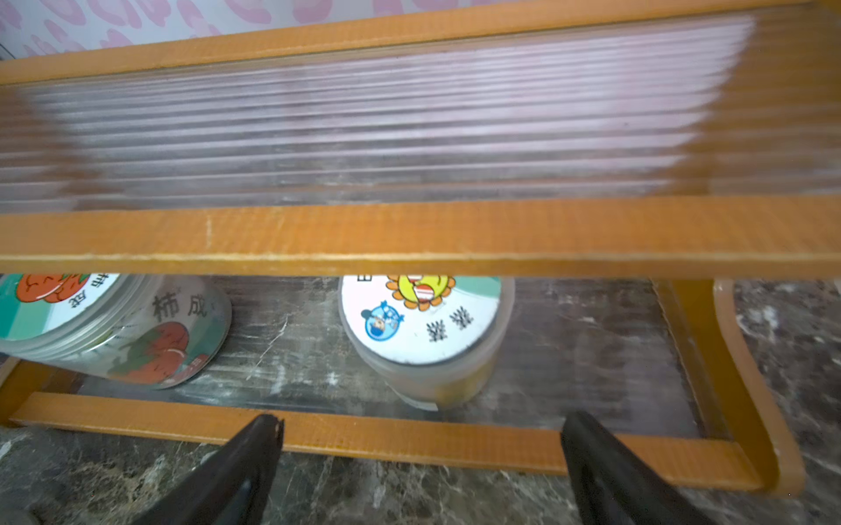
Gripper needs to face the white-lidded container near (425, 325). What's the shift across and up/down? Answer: Right: 0.002 meters, up: 0.007 meters.
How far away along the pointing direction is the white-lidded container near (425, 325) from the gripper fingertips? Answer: About 0.042 meters.
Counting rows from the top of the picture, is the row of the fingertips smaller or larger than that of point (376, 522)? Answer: Smaller.
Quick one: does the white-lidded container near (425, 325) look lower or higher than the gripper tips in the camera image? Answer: Higher.
